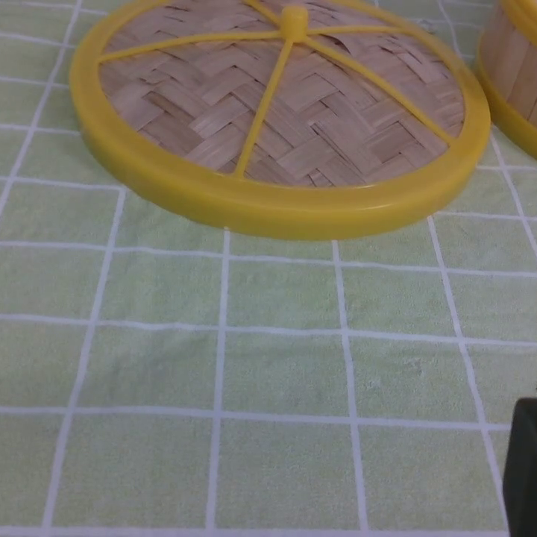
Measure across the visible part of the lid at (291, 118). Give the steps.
Physical span ~ 20.8 cm
Opposite edges: (81, 118), (488, 118)
Apparent span = 488 - 81 = 407 px
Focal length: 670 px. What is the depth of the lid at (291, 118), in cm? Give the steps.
Depth = focal length * physical span / apparent span = 670 * 20.8 / 407 = 34.2 cm
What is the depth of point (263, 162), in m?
0.301
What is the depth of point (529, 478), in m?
0.104
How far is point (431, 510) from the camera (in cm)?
21.7
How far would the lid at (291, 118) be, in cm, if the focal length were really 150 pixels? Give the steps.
Depth = focal length * physical span / apparent span = 150 * 20.8 / 407 = 7.7 cm
